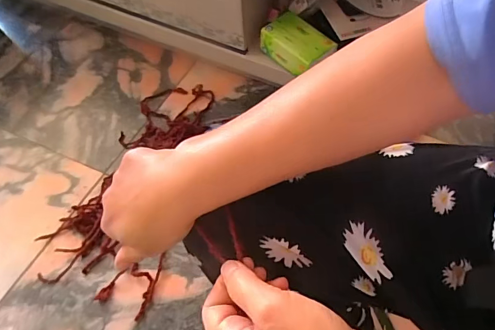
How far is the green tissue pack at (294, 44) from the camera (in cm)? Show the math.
Endpoints: (267, 23), (318, 62)
Physical size: about 14.8 cm
Size in the image = sqrt((318 - 267)^2 + (62 - 23)^2) = 64 px
Focal length: about 380 px
Depth = focal length * physical size / size in the image = 380 * 14.8 / 64 = 87.9 cm
